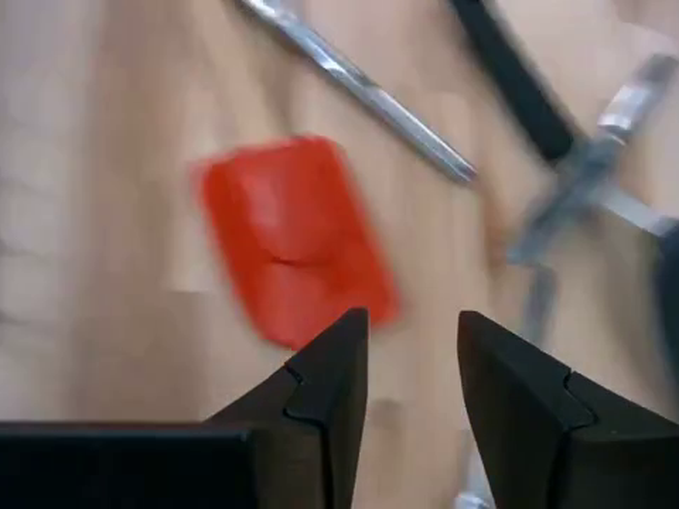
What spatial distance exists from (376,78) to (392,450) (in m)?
0.18

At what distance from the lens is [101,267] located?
17.5 cm

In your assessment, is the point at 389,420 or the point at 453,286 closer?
the point at 389,420

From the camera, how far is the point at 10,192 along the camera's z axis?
175 millimetres

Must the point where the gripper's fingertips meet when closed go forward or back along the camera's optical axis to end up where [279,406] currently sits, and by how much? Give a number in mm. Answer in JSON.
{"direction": "back", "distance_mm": 45}

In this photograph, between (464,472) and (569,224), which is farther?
(569,224)

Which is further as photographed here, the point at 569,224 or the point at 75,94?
the point at 569,224

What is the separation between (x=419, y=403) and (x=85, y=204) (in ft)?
0.50

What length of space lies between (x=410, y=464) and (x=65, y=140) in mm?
187

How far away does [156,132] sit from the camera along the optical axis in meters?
0.20

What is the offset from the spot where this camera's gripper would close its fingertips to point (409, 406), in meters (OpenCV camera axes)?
(0.011, 0.043, 0.080)

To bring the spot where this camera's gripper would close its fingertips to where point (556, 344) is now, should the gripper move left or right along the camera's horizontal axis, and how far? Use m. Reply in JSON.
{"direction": "right", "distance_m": 0.087}

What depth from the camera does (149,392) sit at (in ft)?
0.55

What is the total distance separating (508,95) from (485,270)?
9.5 cm

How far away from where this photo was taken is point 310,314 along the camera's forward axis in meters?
0.18

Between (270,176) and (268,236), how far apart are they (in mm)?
27

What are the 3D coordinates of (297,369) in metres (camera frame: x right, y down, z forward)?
(-0.007, 0.019, 0.075)

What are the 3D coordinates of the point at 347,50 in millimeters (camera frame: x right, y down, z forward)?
(4, -104, 233)

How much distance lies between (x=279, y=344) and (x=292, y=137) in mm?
93

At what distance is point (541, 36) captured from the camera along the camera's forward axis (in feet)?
0.90

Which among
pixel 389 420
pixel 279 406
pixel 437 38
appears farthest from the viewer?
pixel 437 38

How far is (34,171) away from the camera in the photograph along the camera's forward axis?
0.18 m

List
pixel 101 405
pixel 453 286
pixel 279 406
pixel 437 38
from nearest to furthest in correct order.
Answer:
pixel 279 406
pixel 101 405
pixel 453 286
pixel 437 38

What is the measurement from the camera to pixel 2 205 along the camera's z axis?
17.3 cm

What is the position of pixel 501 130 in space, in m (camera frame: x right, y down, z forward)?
(0.089, -0.068, 0.244)

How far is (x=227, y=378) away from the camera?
174 mm

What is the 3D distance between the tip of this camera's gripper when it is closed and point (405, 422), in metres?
0.09
